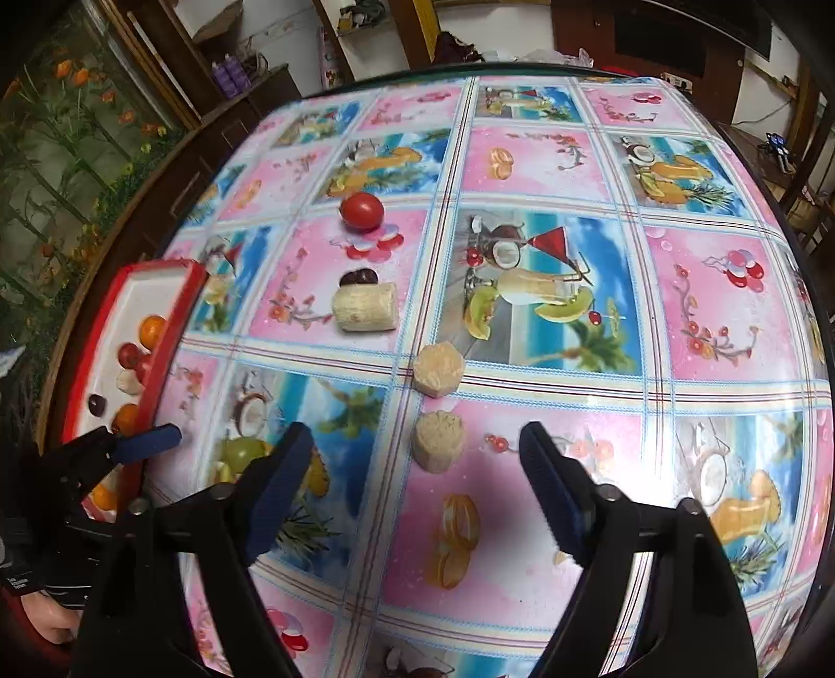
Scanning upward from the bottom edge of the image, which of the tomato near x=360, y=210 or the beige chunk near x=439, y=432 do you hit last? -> the tomato
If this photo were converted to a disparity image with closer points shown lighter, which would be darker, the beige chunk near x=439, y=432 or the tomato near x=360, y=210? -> the tomato
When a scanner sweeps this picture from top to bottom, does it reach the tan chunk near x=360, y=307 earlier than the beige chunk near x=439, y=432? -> yes
